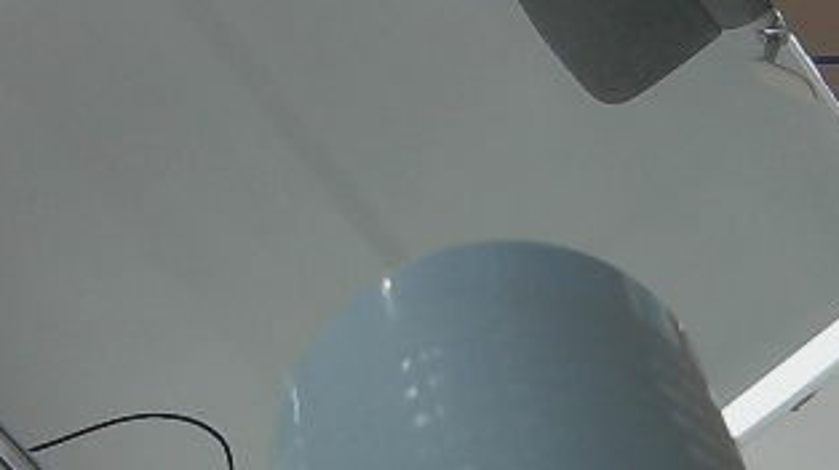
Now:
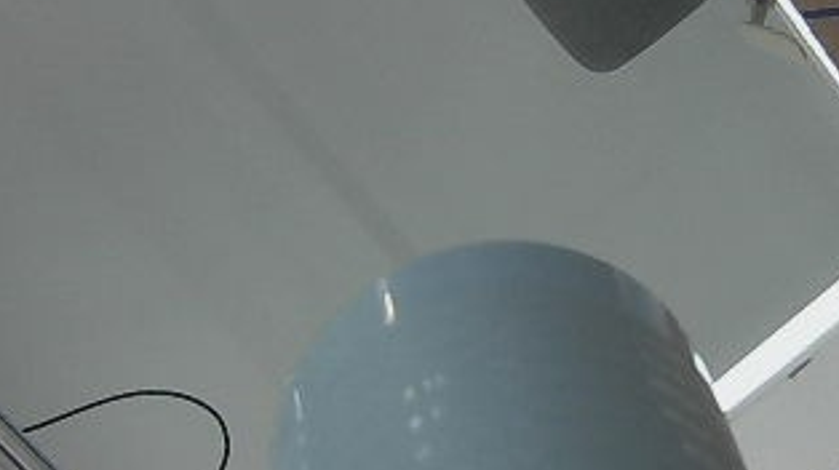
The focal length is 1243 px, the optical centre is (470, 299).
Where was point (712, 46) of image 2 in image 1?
[723, 80]
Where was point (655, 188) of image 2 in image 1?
[663, 219]
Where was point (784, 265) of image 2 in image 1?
[789, 299]
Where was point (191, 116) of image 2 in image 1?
[203, 135]
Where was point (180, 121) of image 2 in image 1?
[193, 140]
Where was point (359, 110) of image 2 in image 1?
[371, 134]
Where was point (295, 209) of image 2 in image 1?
[304, 230]
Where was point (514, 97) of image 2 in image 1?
[525, 125]
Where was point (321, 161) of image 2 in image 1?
[332, 184]
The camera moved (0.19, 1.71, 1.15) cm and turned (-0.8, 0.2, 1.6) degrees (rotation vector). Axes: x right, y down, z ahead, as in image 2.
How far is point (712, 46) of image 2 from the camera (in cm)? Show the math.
In image 1: (723, 80)
Lens distortion: small
Corrected for the turn = (723, 80) rotated by (0.8, -0.2, -1.6) degrees = (713, 55)
Parallax in y = 55 - 46 = 9 px, too small to triangulate
Depth ~ 251.4 cm
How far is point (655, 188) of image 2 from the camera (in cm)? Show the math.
In image 1: (663, 219)
Lens distortion: small
Corrected for the turn = (663, 219) rotated by (0.8, -0.2, -1.6) degrees = (656, 196)
Parallax in y = 196 - 188 = 8 px, too small to triangulate
Depth ~ 256.5 cm
